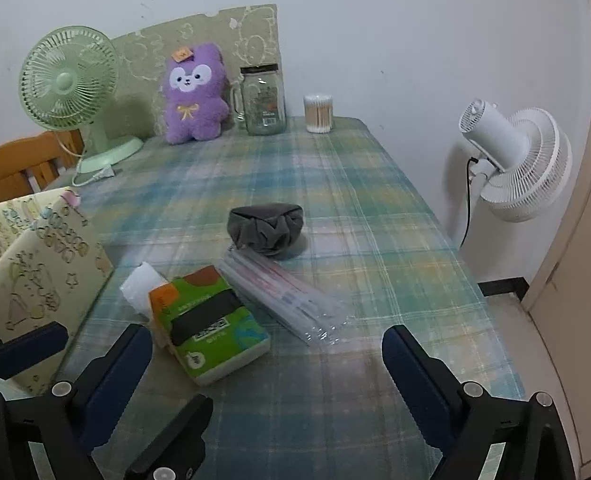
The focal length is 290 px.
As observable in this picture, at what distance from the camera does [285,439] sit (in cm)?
13.4

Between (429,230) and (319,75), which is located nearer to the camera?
(429,230)

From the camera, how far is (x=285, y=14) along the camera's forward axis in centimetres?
48.5

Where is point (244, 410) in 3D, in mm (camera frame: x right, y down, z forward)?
(-28, 100, 148)

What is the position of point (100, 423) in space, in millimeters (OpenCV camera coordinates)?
(-54, 52, 56)

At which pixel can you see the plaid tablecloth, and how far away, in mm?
(316, 185), 357 mm

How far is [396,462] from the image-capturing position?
0.117 metres

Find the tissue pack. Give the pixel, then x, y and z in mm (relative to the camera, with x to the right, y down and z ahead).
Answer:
(208, 322), at (-52, 50, 166)

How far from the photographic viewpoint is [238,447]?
0.129 meters

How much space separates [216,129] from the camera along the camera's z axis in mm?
547

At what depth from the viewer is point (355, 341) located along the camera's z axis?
0.185 meters

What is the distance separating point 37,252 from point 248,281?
159 millimetres

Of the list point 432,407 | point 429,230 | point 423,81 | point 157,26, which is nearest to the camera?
point 432,407

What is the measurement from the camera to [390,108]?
61.9 centimetres

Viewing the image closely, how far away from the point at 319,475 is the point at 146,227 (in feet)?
0.992

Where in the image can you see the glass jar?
[263,100]

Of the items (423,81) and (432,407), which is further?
(423,81)

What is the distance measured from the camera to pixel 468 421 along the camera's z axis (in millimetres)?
54

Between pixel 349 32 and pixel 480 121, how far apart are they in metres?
0.329

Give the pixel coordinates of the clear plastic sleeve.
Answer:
[283,299]

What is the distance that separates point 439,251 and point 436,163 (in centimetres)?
55.8
